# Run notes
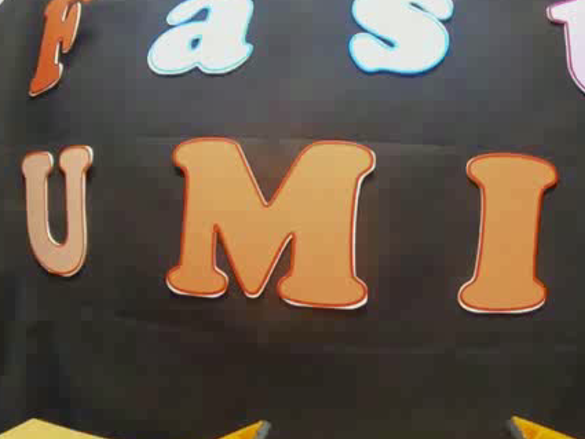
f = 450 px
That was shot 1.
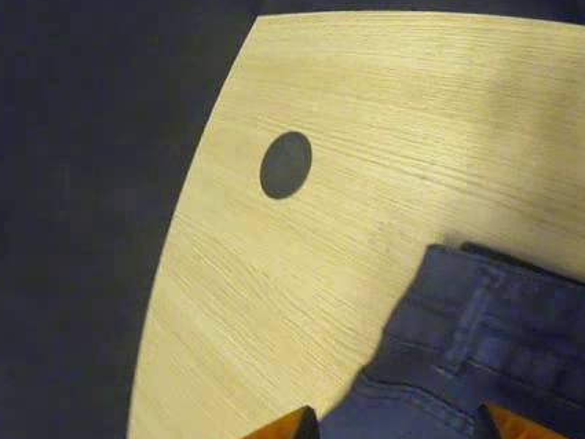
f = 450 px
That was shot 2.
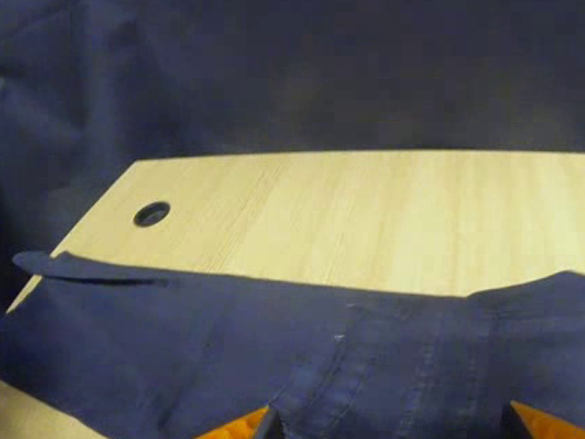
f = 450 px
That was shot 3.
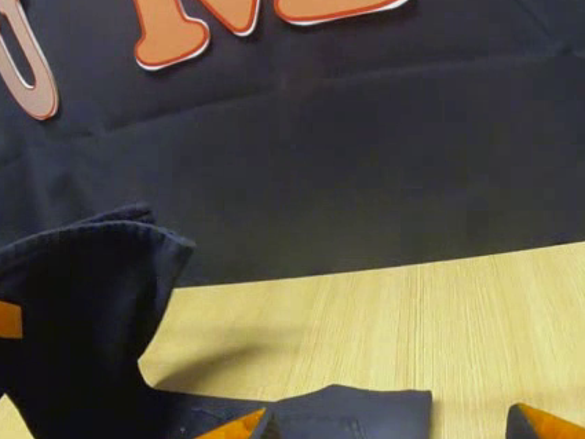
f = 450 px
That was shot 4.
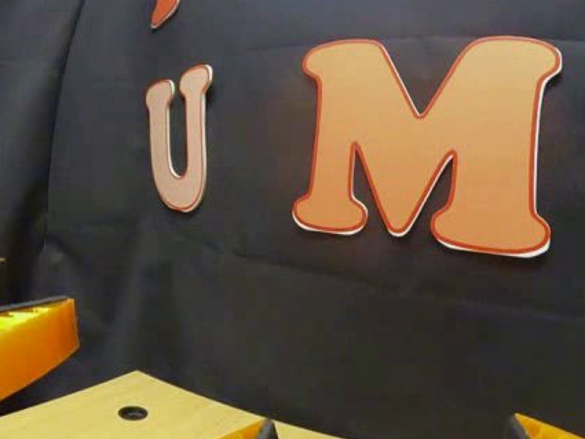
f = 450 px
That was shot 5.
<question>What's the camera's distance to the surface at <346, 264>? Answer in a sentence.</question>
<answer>The surface at <346, 264> sits about 632 mm away.</answer>
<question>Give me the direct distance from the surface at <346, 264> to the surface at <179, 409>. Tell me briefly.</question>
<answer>approx 460 mm</answer>
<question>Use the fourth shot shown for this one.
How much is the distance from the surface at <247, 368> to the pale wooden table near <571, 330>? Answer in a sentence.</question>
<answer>It's about 396 mm.</answer>
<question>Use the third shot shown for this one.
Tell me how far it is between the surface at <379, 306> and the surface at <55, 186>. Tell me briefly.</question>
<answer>About 738 mm.</answer>
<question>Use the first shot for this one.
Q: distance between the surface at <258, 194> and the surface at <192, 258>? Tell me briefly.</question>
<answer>174 mm or so.</answer>
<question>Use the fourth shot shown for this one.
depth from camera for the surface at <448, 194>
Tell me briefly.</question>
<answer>Estimated at 538 mm.</answer>
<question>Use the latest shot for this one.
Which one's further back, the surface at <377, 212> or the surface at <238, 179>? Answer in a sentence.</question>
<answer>That would be the surface at <238, 179>.</answer>
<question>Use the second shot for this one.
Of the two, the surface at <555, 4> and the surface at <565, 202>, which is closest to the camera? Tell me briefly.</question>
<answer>Closer: the surface at <565, 202></answer>
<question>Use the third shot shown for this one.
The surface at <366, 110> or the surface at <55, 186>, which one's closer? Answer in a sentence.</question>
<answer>That would be the surface at <366, 110>.</answer>
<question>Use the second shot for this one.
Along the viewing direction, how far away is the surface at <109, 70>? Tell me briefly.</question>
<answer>Maybe 330 mm.</answer>
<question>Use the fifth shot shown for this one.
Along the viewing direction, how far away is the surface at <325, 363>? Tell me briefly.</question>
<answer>664 mm or so.</answer>
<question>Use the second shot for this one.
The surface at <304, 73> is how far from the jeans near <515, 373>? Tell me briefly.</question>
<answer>Just about 297 mm.</answer>
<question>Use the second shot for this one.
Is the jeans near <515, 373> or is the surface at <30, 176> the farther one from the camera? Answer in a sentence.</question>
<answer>The surface at <30, 176> is the more distant one.</answer>
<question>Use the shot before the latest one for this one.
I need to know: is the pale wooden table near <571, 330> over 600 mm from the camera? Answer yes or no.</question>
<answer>no</answer>
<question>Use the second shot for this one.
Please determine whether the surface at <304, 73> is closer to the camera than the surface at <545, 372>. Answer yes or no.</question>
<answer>no</answer>
